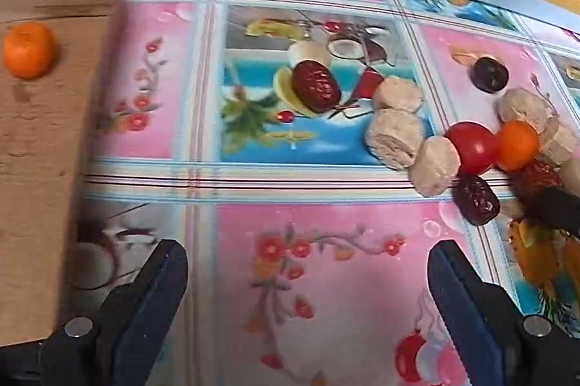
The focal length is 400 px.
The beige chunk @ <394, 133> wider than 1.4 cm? yes
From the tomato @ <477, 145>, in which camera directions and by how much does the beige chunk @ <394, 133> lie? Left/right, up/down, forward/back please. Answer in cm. left by 4.7 cm, then up by 0.6 cm, then back by 0.7 cm
